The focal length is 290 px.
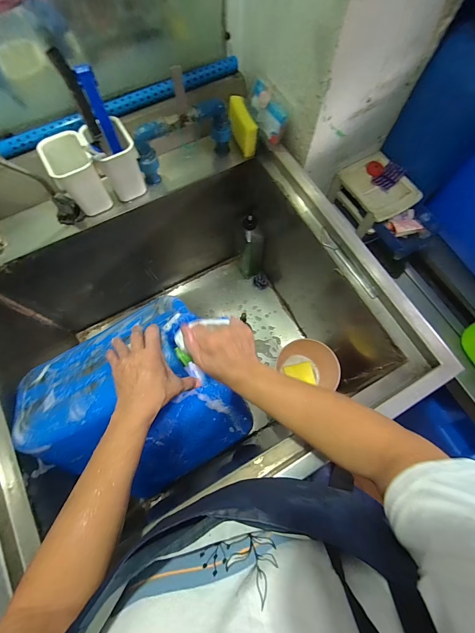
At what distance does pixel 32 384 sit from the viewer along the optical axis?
0.496 meters

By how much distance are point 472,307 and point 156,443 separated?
33.89 inches

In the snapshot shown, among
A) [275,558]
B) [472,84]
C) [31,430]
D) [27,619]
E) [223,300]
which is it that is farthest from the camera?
[223,300]

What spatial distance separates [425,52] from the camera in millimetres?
517

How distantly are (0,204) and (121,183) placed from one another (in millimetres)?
245

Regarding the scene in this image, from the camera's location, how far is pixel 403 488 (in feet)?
0.810

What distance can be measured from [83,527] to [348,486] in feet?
1.118

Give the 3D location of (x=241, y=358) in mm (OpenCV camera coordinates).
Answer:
(5, 58, 401)

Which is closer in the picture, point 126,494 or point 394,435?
point 394,435

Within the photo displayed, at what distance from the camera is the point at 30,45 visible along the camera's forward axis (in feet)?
1.807

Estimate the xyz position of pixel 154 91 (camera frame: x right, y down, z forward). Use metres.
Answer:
(-0.164, -0.444, 0.572)

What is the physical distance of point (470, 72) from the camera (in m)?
0.526

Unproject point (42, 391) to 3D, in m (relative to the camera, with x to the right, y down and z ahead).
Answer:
(-0.316, 0.121, 0.479)

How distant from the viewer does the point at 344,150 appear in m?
0.648

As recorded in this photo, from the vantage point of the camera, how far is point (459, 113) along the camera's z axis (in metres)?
0.580

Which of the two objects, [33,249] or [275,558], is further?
[33,249]

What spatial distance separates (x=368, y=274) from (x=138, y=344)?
413 millimetres

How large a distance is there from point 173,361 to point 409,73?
684mm

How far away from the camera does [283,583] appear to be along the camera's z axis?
0.190 m

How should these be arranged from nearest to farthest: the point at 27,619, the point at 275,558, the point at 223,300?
the point at 275,558, the point at 27,619, the point at 223,300

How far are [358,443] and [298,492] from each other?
10.5 centimetres

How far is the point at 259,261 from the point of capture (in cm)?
91.4

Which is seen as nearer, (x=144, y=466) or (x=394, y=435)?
(x=394, y=435)
